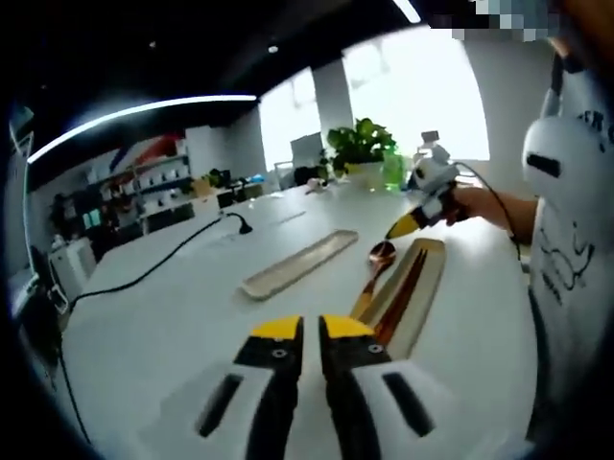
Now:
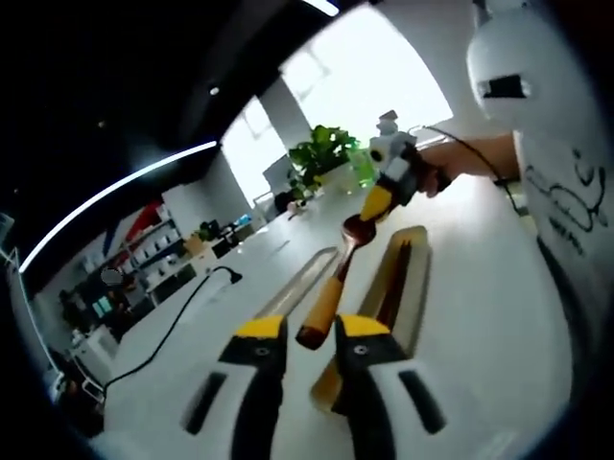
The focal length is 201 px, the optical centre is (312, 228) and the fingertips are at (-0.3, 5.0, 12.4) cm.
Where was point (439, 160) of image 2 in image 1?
[469, 201]
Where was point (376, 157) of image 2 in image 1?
[419, 174]
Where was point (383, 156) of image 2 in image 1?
[425, 175]
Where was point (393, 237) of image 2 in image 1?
[415, 242]
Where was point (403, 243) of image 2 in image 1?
[420, 252]
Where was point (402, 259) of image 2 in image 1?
[416, 266]
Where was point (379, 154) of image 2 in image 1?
[422, 173]
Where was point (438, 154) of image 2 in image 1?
[469, 196]
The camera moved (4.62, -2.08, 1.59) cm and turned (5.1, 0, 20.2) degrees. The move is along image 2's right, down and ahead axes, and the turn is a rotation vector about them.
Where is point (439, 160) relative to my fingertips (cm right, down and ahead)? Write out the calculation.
In image 1: (469, 201)
Lens distortion: too large to triangulate
Depth: about 23.8 cm
Right of the camera: about 18.5 cm
Down from the camera: about -9.8 cm
Offset = (right, down, depth) - fingertips = (18.5, -9.8, 23.8) - (-0.3, 5.0, 12.4) = (18.8, -14.8, 11.4) cm
Would the fingertips close on that exact spot? no
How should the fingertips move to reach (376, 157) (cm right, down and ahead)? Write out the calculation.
In image 1: (419, 174)
Lens distortion: too large to triangulate
Depth: about 29.4 cm
Right of the camera: about 10.1 cm
Down from the camera: about -11.2 cm
Offset = (right, down, depth) - fingertips = (10.1, -11.2, 29.4) - (-0.3, 5.0, 12.4) = (10.4, -16.2, 17.0) cm
Would the fingertips close on that exact spot? no
